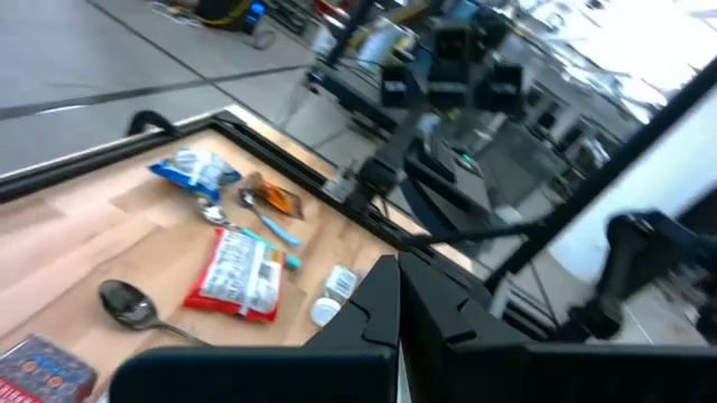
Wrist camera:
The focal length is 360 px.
1. Compared with pixel (221, 56), is pixel (314, 261) closer to the camera? (Y/N)
Y
2. Pixel (278, 244) is it farther from camera than pixel (565, 64)? (Y/N)
N
3. From this vantage point, how far off is pixel (167, 341)? No need to be exact.
Roughly 394 millimetres
4. What's the range from the camera to pixel (335, 228)? No need to be exact.
Roughly 755 millimetres
5. I need to know if pixel (126, 80) is closer than 5300 millimetres to the camera. (Y/N)
Y
6. Estimate, in the real 3D scene, the distance from pixel (565, 64) to pixel (314, 261). No need to be exact.
Roughly 4848 millimetres
7. How far is pixel (278, 244) located from pixel (221, 56)? No need to be exact.
Roughly 3741 millimetres
